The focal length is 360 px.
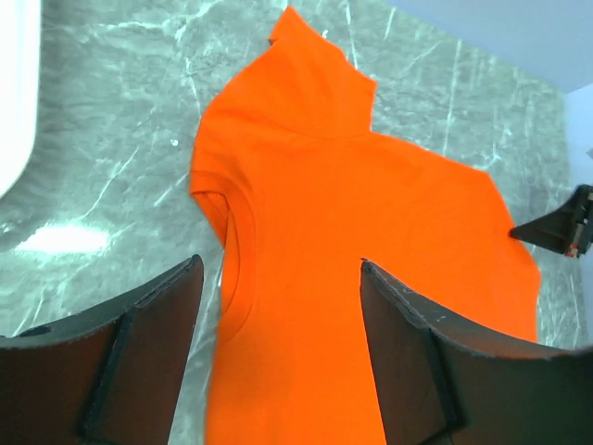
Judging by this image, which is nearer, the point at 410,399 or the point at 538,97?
the point at 410,399

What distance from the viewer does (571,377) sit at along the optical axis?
40 mm

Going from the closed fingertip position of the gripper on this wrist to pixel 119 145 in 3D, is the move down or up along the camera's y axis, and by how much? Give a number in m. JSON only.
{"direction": "up", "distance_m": 0.091}

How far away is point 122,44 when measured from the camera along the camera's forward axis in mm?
344

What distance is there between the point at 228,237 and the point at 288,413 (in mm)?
192

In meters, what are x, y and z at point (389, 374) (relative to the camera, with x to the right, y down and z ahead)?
(0.027, 0.043, 0.103)

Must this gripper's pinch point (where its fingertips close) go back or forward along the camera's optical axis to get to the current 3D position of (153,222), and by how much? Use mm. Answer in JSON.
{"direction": "forward", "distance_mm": 188}

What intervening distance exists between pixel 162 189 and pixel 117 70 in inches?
4.69

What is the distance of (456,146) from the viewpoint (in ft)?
1.86

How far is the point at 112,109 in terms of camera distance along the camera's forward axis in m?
0.33

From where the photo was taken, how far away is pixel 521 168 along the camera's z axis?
65.1 cm

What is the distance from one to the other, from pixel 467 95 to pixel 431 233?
0.870 ft

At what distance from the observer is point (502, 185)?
61.4 centimetres

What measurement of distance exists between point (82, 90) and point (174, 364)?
0.30m

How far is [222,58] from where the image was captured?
0.39 metres

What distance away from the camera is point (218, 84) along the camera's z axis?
0.39 meters

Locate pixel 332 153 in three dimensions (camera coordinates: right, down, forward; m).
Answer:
(0.045, -0.086, 0.439)

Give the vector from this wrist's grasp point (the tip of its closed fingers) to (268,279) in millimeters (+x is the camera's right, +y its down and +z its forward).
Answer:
(-22, 39, 229)

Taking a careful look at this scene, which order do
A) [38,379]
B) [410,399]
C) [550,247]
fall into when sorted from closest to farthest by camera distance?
[38,379]
[410,399]
[550,247]

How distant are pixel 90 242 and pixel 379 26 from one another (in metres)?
0.47

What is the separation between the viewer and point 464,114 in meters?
0.59

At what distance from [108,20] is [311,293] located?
1.114 ft

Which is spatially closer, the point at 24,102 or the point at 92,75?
the point at 24,102

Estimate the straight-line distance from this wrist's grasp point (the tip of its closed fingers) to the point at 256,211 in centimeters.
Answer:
22.6

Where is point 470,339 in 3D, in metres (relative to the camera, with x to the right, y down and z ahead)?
(0.035, 0.023, 0.072)

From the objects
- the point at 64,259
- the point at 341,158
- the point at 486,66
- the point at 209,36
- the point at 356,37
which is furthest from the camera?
the point at 486,66
